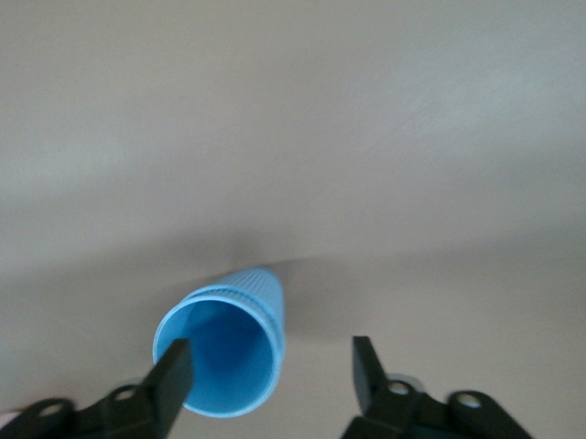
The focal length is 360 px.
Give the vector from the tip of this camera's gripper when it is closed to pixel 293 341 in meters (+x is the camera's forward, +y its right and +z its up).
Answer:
(0.197, 0.009, -0.064)

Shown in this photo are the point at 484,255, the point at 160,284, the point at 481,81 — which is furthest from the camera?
the point at 160,284

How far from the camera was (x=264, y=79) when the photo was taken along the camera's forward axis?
32.7 centimetres

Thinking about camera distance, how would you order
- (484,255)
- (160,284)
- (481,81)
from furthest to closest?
(160,284) → (484,255) → (481,81)

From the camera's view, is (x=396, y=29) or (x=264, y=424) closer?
(x=396, y=29)

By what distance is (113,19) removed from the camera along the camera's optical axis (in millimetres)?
333

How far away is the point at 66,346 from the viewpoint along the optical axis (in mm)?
389

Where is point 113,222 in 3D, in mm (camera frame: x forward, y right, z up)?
(362, -187, -2)

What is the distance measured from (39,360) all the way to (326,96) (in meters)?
0.42

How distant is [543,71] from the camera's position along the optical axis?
303 mm

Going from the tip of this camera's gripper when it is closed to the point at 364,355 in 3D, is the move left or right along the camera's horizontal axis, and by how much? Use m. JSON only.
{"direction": "right", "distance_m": 0.037}

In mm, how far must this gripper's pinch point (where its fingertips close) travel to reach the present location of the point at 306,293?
190

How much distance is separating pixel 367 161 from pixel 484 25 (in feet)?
0.50

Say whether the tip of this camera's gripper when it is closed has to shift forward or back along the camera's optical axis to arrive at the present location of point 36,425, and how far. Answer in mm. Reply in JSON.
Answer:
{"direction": "back", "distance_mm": 69}

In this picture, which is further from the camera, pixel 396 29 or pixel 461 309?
pixel 461 309

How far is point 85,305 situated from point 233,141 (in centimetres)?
24.1

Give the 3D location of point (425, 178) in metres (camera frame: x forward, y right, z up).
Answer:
(0.326, 0.120, 0.039)

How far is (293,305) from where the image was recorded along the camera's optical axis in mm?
355

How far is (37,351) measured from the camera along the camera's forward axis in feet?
1.29

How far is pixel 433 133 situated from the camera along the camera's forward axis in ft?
1.05

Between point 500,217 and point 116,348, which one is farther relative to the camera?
point 116,348

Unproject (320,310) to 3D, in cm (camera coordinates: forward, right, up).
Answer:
(35.4, 2.5, -8.9)

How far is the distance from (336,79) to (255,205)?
0.455 feet

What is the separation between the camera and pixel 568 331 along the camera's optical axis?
13.09 inches

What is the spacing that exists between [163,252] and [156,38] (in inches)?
8.16

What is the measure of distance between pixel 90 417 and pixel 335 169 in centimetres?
27.0

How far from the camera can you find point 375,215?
33.5 cm
